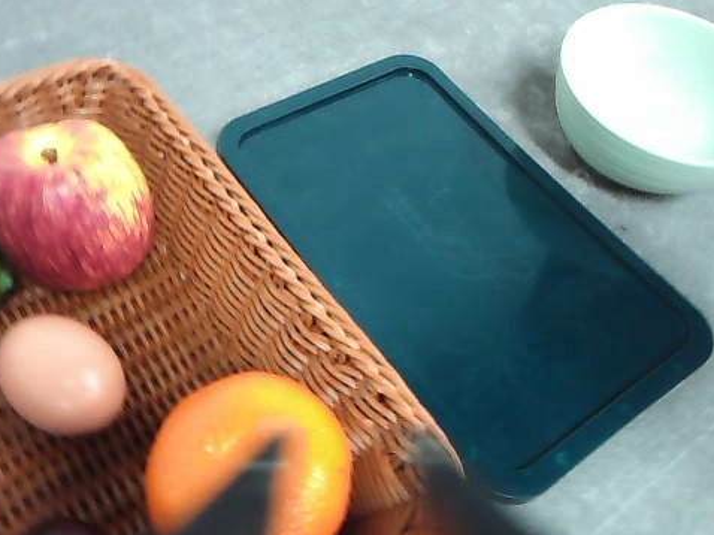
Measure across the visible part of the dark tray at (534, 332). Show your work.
Actual size: about 27.0 cm
Opposite edges: (334, 80), (616, 431)
Apparent size = sqrt((616 - 334)^2 + (431 - 80)^2) = 450 px
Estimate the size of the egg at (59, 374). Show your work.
Actual size: about 5.6 cm
Opposite edges: (12, 327), (108, 423)
Apparent size = sqrt((108 - 12)^2 + (423 - 327)^2) = 136 px
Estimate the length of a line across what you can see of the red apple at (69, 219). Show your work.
Actual size: about 7.4 cm
Opposite edges: (49, 125), (85, 288)
Apparent size = sqrt((85 - 49)^2 + (288 - 125)^2) = 167 px
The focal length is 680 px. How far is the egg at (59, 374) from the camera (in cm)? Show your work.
Distance = focal length * actual size / apparent size = 680 * 5.6 / 136 = 28.0 cm
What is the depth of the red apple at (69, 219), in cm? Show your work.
Distance = focal length * actual size / apparent size = 680 * 7.4 / 167 = 30.1 cm
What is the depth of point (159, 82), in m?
0.433
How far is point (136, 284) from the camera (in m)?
0.341
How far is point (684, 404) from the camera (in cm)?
34.8
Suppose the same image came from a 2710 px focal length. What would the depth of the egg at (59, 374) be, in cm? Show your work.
Distance = focal length * actual size / apparent size = 2710 * 5.6 / 136 = 111.6 cm
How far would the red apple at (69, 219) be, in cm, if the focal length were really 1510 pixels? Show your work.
Distance = focal length * actual size / apparent size = 1510 * 7.4 / 167 = 66.9 cm
